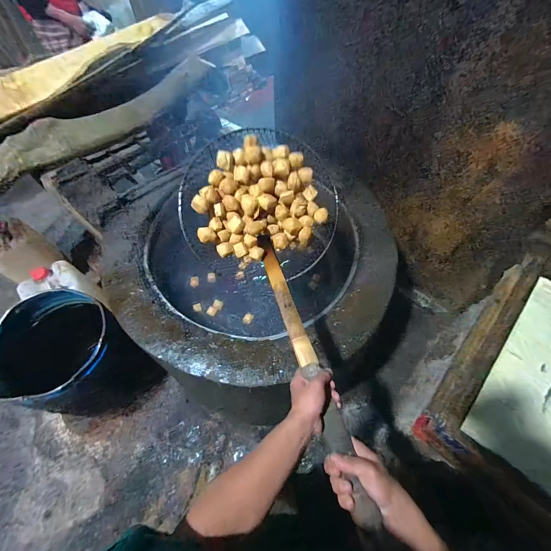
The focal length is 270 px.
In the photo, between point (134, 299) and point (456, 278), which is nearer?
point (134, 299)

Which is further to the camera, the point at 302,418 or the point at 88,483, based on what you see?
the point at 88,483

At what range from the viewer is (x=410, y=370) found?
127.4 centimetres

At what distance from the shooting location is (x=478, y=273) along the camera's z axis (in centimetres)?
125.4

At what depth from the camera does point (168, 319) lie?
841 mm

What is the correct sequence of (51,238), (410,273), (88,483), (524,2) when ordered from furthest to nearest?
(51,238) > (410,273) > (88,483) > (524,2)

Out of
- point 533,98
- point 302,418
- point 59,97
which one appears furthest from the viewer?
point 59,97

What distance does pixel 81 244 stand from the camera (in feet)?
5.339

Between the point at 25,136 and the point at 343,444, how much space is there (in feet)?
4.251

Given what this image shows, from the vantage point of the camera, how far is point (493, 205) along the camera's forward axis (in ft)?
3.498

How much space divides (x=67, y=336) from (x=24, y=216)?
3.969 feet

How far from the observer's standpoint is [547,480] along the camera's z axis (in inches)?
22.19

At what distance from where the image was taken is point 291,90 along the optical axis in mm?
1403

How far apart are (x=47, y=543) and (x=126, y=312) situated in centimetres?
111.4

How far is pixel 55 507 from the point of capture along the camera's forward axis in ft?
3.745

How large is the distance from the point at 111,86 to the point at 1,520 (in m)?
1.881

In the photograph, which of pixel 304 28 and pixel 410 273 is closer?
pixel 304 28

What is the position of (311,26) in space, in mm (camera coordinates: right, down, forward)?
(159, -1090, 1171)

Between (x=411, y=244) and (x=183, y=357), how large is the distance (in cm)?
133.6

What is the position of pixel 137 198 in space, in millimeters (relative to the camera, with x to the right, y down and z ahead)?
(-561, -313, 1085)

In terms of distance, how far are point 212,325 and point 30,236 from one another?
105.6 cm

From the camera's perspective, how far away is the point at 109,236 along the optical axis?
998 millimetres

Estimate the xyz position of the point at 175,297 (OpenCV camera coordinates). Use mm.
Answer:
(-406, 92, 1085)
